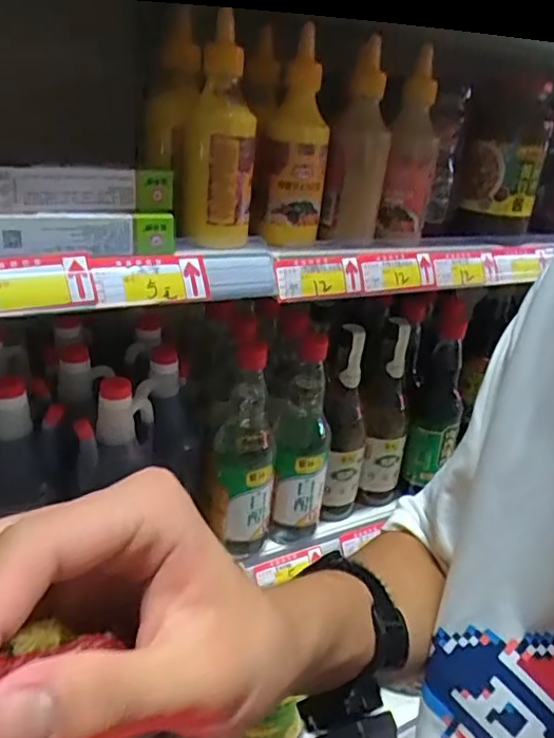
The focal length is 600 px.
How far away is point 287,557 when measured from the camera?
0.684 m

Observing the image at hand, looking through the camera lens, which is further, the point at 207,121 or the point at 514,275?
the point at 514,275

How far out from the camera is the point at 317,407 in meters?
0.648

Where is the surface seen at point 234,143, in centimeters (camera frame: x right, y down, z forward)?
(-3.4, -18.0, 47.4)

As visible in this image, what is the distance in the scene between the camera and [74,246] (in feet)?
1.408

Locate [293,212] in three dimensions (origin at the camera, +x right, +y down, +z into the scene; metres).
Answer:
(0.015, -0.139, 0.531)

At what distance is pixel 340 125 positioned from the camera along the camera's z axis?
53.4 centimetres

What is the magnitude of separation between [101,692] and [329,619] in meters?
0.139

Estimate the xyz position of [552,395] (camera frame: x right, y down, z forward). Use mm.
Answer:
(146, 14, 315)

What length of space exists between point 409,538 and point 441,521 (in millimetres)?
34

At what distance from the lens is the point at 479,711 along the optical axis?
331 mm

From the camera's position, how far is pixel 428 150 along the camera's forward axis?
1.903 feet

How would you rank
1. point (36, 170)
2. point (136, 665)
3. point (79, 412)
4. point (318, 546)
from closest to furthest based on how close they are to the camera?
point (136, 665) < point (36, 170) < point (79, 412) < point (318, 546)

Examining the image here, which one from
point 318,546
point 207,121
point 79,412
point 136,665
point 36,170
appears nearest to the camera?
point 136,665

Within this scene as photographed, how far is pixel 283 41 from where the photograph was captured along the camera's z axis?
1.828ft

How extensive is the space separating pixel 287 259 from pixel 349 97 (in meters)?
0.158

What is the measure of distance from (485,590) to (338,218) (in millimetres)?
362

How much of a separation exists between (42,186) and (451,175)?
0.429m

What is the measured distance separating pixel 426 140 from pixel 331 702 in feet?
1.609

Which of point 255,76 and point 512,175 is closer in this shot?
point 255,76

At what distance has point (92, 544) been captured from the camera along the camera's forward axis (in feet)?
0.559

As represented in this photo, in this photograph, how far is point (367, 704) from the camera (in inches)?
12.12

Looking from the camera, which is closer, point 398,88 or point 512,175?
point 398,88
